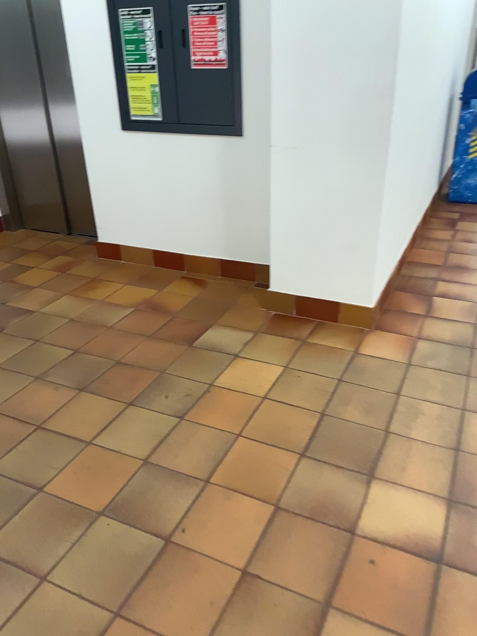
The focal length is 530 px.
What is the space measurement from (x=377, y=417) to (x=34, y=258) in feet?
8.89

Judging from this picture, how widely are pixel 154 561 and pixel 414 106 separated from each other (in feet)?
7.40

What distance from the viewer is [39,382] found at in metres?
2.32

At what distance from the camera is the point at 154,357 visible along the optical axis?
248 centimetres

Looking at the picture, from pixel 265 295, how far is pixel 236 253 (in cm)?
40

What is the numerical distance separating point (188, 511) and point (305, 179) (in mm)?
1582

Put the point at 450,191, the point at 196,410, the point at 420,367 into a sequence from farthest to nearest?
the point at 450,191 > the point at 420,367 > the point at 196,410

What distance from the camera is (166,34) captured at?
2824 millimetres

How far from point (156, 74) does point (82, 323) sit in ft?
4.72

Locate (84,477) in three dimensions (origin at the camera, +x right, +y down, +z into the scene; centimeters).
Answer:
(-52, 57, 181)

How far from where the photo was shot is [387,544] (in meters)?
1.55

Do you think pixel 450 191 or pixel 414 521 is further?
pixel 450 191

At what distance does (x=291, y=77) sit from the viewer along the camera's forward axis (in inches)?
91.0

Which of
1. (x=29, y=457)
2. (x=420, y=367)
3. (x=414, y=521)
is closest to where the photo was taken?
(x=414, y=521)

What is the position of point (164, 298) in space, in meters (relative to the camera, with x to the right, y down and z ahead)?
(-0.43, -0.08, 3.06)

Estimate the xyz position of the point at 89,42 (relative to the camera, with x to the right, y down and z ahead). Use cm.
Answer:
(-85, -155, 305)

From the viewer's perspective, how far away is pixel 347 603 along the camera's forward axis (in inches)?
54.6

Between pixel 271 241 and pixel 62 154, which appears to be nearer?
pixel 271 241

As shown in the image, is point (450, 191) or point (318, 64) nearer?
point (318, 64)

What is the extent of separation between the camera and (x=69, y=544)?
1566 mm

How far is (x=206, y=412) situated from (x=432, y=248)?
2.30m

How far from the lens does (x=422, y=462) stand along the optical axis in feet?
6.01

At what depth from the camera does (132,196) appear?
3.39m
